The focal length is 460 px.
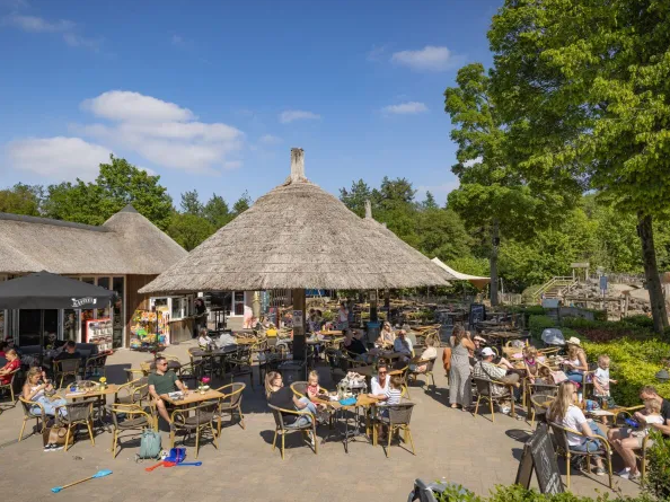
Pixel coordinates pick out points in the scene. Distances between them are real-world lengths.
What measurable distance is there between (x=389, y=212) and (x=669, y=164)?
55286mm

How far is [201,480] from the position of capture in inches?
260

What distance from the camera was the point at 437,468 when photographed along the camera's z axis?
271 inches

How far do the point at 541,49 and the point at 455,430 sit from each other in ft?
40.7

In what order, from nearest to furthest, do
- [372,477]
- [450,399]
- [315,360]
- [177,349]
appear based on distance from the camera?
1. [372,477]
2. [450,399]
3. [315,360]
4. [177,349]

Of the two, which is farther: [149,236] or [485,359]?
[149,236]

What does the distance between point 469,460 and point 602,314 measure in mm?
15071

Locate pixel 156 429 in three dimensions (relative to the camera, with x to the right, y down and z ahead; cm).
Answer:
(-330, 329, 843)

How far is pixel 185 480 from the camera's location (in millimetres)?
6624

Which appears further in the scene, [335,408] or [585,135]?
[585,135]

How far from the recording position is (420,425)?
8891mm

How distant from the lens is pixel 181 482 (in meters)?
6.55

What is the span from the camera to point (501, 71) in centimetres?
1587

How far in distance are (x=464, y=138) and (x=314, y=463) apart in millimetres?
23193

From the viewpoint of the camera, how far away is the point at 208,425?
8498mm

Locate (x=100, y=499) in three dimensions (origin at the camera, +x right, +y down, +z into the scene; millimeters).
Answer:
(-3095, 3282, 6039)

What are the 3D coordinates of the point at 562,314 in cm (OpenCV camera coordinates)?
(1121, 312, 2256)

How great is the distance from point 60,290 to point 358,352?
744 centimetres

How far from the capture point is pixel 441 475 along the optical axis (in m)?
6.64

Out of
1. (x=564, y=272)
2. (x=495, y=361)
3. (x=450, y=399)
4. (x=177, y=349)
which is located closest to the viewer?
(x=450, y=399)

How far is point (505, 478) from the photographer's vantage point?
21.4ft

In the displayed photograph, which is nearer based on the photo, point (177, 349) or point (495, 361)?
point (495, 361)

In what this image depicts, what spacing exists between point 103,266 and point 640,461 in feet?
55.2
